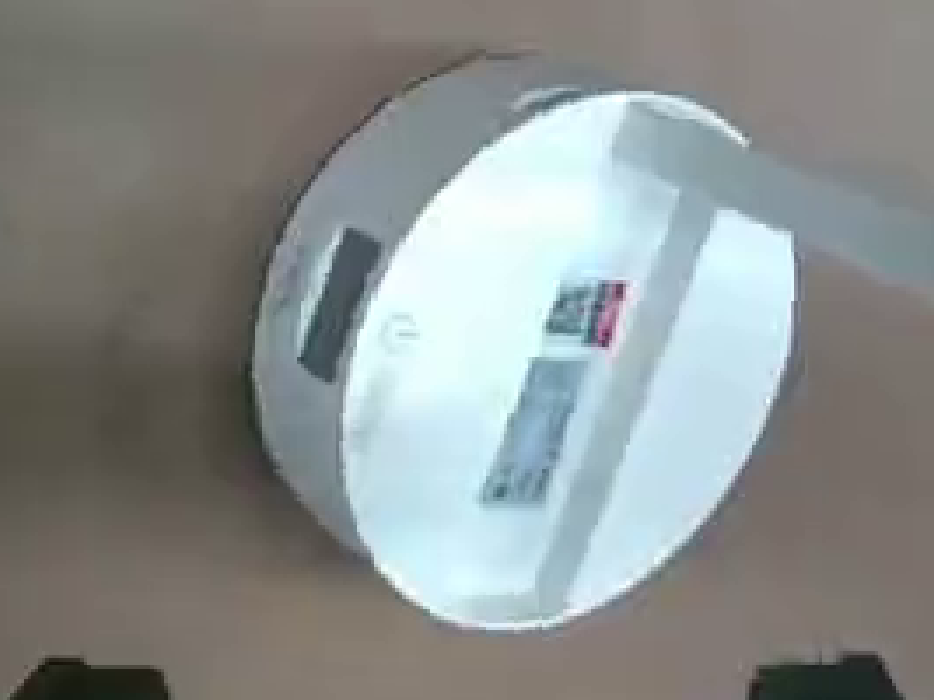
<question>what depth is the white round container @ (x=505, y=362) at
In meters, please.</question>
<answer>0.264 m</answer>
